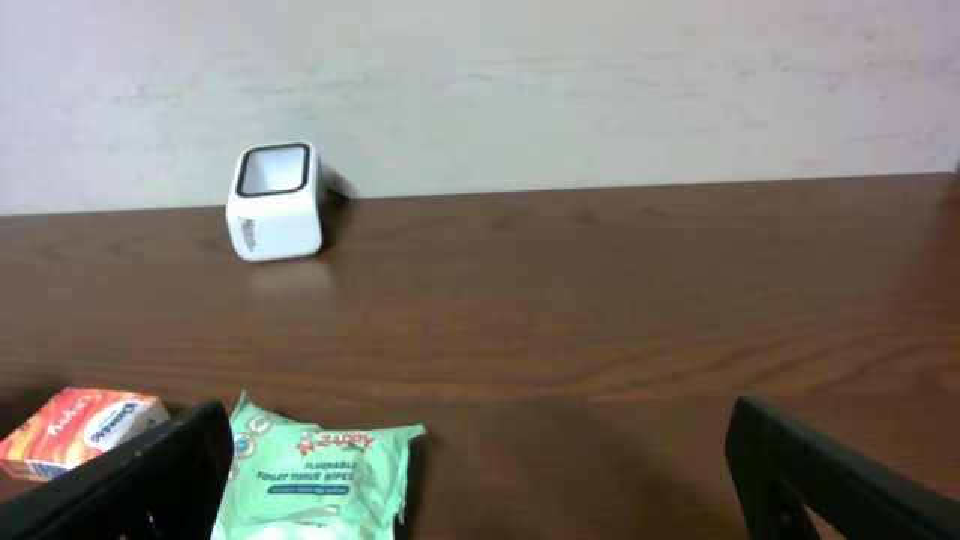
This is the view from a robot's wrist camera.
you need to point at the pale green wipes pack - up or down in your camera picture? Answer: Down
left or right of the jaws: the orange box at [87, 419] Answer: Left
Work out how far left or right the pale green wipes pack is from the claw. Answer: 3.1in left
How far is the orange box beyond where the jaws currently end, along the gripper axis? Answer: 5.7in
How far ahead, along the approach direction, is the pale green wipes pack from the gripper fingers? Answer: 4.1in
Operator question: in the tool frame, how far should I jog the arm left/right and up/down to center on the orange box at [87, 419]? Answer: 8.9in left and 4.9in down
